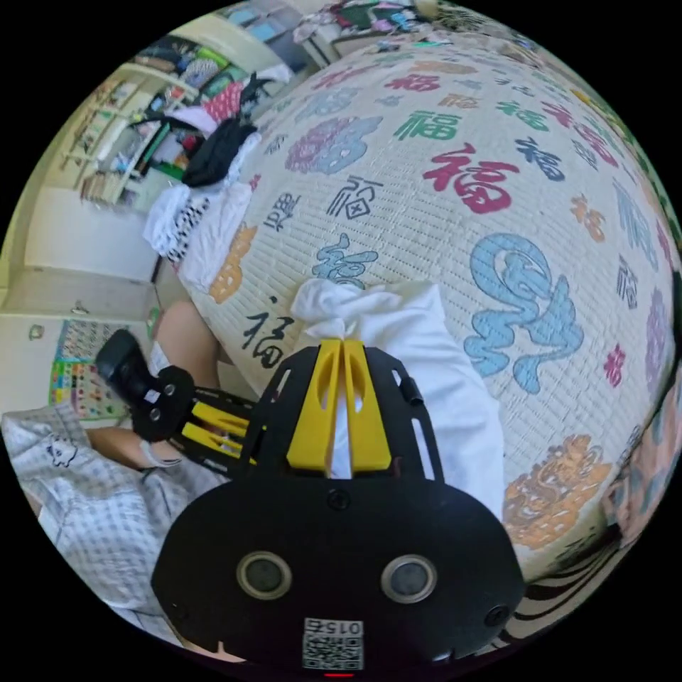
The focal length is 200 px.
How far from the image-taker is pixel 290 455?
0.198 ft

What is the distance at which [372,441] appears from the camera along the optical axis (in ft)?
0.213

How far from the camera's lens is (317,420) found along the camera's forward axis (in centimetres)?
7.2

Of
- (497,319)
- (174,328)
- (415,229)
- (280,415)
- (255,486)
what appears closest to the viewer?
(255,486)

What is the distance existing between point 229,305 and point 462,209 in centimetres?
35.0

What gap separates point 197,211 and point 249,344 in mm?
365

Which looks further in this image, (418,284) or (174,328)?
(174,328)

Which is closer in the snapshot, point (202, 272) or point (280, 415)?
point (280, 415)

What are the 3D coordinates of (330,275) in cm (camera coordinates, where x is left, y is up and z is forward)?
(1.4, 8.1, 21.8)

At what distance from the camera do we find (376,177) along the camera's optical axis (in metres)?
0.191

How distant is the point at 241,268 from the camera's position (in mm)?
289

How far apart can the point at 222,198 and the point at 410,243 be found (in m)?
0.395

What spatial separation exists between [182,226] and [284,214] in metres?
0.293

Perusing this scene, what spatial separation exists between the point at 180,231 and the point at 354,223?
0.416 meters

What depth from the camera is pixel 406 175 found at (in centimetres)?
17.5

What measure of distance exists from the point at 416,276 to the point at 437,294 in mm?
27

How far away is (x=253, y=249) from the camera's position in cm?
27.8

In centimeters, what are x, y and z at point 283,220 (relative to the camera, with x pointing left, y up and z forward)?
(8.8, 18.5, 25.3)

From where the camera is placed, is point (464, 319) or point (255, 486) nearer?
point (255, 486)

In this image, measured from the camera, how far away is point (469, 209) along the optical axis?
0.149m

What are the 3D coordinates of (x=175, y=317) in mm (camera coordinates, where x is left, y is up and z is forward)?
(345, 61, 326)

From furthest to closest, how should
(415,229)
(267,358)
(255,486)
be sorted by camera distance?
(267,358)
(415,229)
(255,486)

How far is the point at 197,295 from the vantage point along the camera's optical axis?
0.342 meters
